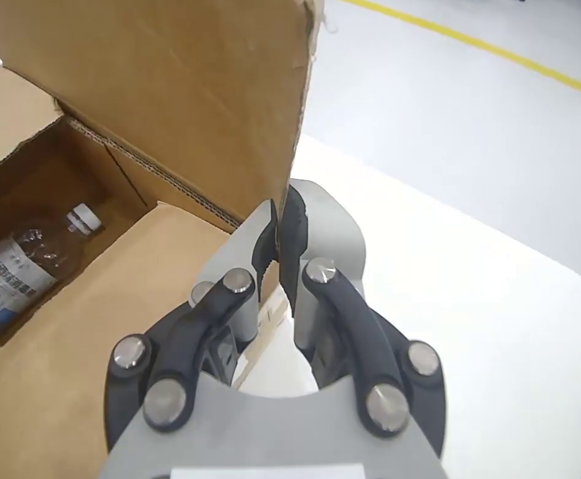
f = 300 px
Input: Going by depth from the camera, is the point at x=92, y=100 the nearer one relative to the point at x=280, y=391?
Output: yes
Input: Going by depth from the camera, is the point at x=399, y=233 the nearer one relative to the point at x=196, y=384?
Output: no
Input: Going by depth from the camera, is the point at x=397, y=281 the nearer one relative to the point at x=169, y=363?
Output: no
Input: Estimate how far from the lens the point at x=481, y=326 is. Report lengths in cm. No need to be exact. Write numbers in words.
Output: thirty centimetres
